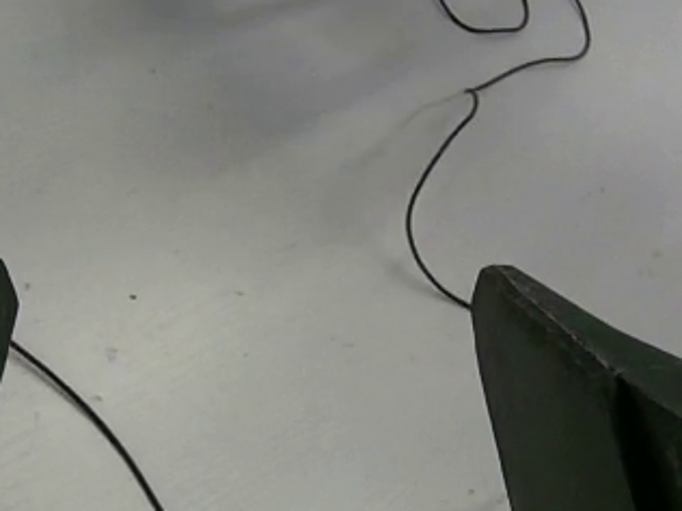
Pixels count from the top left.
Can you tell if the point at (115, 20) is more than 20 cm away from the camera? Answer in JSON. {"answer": true}
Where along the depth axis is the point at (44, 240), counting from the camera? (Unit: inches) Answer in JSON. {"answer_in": 14.2}
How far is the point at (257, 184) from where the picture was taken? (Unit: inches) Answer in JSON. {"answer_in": 16.5}
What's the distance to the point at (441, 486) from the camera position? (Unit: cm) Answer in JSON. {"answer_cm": 39.8}
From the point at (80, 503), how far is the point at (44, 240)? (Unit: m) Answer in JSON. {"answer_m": 0.111}
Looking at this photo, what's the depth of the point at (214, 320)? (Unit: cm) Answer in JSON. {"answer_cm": 38.0}
